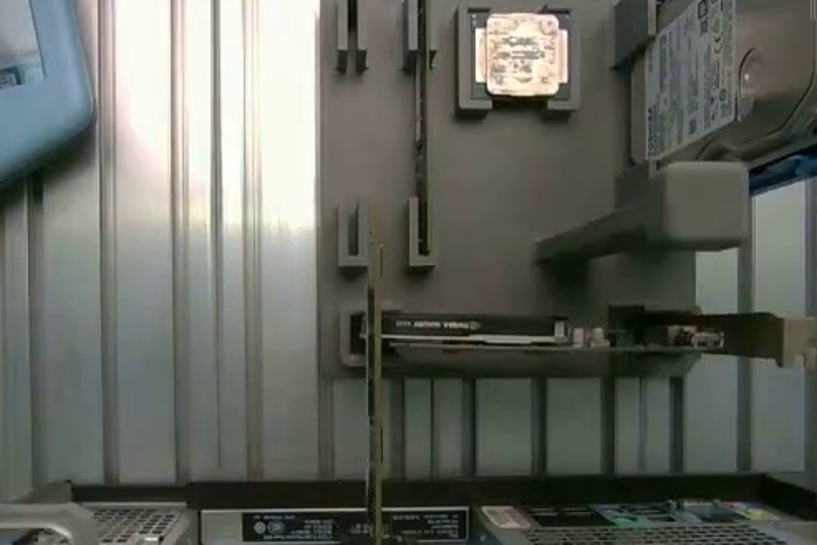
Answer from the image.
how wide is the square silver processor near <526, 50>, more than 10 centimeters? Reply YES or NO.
NO

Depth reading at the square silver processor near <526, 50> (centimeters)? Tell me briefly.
34.0 centimeters from the camera.

